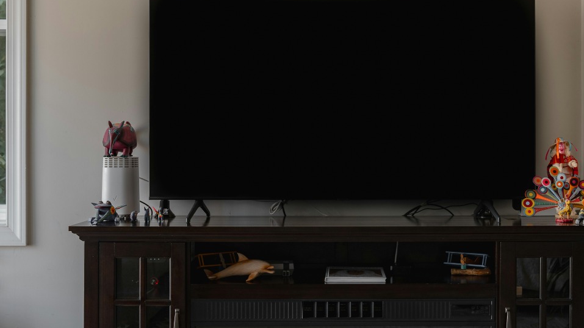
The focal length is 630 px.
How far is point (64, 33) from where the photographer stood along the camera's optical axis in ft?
8.63

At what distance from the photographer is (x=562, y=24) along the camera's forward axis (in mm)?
2492

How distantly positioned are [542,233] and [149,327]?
1.38 metres

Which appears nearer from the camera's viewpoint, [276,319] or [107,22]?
[276,319]

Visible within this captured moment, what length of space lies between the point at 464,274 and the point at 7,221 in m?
1.84

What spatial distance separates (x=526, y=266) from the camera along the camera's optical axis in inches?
84.2

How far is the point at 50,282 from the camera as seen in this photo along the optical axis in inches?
105

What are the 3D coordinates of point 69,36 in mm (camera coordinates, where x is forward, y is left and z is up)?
(2629, 903, 523)

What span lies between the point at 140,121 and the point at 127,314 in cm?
79

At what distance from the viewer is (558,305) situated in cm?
213

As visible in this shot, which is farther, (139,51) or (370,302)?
(139,51)

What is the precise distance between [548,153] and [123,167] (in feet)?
5.22

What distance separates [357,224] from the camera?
2214 millimetres

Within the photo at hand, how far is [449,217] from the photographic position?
242 centimetres

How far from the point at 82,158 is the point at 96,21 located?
0.56 metres

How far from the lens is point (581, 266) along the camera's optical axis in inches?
83.5

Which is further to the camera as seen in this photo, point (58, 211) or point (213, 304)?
point (58, 211)

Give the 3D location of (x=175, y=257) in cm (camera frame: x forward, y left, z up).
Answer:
(220, 39, -32)

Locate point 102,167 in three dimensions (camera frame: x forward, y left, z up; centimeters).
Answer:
(259, 75, -1)

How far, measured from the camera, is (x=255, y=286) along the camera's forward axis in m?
2.21

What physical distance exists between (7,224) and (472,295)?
1869mm
